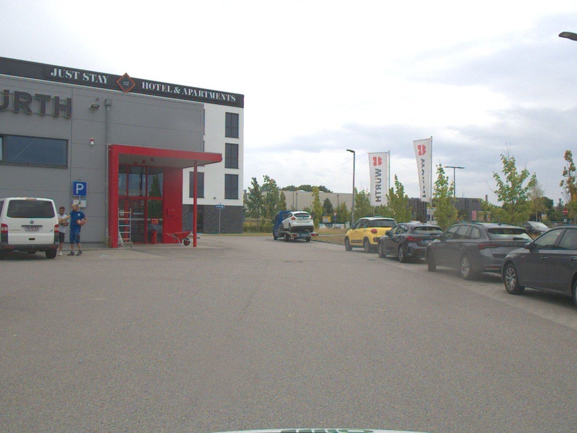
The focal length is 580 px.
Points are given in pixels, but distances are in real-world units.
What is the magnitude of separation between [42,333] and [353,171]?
106ft

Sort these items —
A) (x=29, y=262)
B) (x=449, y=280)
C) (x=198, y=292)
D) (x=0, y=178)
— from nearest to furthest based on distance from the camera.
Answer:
(x=198, y=292), (x=449, y=280), (x=29, y=262), (x=0, y=178)

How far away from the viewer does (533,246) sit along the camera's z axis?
11.7m

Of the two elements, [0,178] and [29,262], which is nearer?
[29,262]

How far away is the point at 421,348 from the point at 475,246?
874 centimetres

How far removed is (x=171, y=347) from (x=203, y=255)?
51.8 feet

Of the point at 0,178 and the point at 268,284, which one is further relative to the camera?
the point at 0,178

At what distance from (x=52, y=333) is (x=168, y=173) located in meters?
24.9

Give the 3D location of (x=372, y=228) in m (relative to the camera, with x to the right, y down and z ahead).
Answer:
(4.01, 0.56, 27.69)

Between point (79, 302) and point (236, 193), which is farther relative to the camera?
point (236, 193)

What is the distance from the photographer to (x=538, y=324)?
8590mm

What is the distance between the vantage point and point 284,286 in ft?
42.9

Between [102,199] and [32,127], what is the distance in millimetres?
4041

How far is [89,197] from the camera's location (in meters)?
25.7

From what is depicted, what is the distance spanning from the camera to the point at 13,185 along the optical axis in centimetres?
2398

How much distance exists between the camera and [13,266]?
56.0 ft

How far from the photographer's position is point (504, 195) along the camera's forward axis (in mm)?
26070

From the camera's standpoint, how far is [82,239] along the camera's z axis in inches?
858

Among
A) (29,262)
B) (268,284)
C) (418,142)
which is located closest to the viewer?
(268,284)

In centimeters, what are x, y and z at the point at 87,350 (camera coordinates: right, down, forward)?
(-227, 144, 662)

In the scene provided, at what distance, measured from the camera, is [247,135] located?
65555mm

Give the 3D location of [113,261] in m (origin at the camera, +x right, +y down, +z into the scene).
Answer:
(-5.83, 1.43, 19.41)

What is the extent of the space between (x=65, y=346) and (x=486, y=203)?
77.4ft
